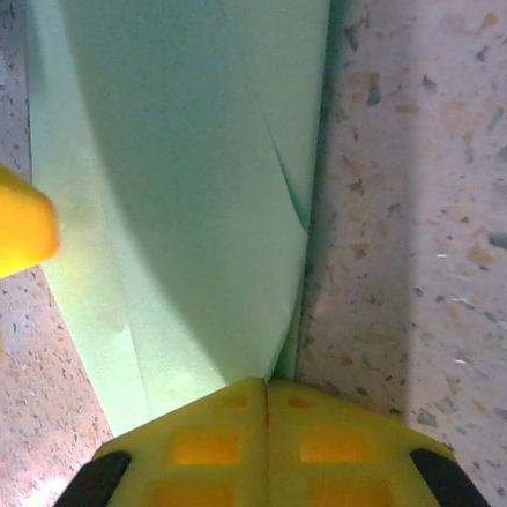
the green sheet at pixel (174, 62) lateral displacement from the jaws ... Left 19 millimeters.
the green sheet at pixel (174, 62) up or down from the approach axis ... Up.
